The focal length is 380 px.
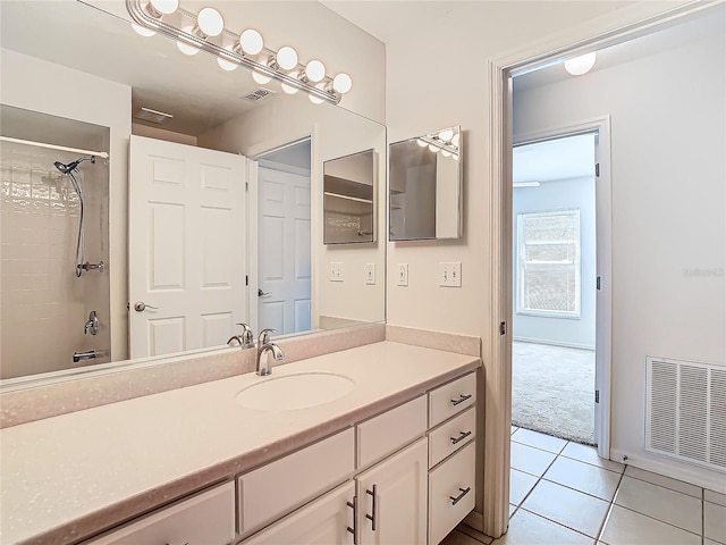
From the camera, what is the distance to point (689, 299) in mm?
2068

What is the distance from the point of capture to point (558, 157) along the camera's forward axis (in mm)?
4270

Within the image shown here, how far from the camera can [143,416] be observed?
3.32 feet

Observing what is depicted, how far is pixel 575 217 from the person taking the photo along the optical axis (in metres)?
5.33

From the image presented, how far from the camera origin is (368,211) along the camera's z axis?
2.04 metres

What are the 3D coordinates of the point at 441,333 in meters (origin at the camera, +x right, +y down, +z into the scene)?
(0.37, 0.29, 1.79)

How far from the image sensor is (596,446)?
8.05 feet

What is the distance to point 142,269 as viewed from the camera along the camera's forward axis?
1.26 m

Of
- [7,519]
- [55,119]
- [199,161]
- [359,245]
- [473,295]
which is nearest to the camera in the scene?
[7,519]

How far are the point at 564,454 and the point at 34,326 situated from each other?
272cm

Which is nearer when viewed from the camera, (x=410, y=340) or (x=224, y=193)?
(x=224, y=193)

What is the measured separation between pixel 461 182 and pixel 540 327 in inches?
187

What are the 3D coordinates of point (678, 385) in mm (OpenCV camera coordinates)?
(1742, 623, 2100)

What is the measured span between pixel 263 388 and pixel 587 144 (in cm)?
398

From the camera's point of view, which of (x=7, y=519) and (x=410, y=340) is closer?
(x=7, y=519)

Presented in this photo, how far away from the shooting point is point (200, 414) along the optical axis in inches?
40.3

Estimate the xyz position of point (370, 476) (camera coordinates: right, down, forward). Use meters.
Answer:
(0.02, 0.61, 1.13)

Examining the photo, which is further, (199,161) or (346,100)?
(346,100)

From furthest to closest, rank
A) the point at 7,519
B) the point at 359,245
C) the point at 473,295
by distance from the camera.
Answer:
the point at 359,245
the point at 473,295
the point at 7,519

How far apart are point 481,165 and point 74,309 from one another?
1.58m

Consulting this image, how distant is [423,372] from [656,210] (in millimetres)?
1781

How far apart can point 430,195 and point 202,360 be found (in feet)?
3.98

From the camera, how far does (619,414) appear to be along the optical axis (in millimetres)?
2303
